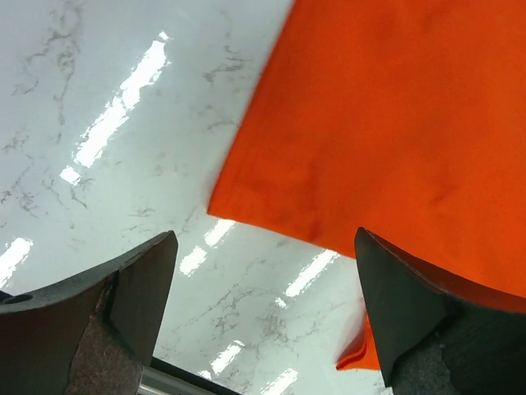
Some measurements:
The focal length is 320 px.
The cloth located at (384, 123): still ahead of the fingertips after they advance 41 mm in the direction they face? (Y/N) Answer: Y
Please say if the cloth is on the left or right of the tool. Answer: Right
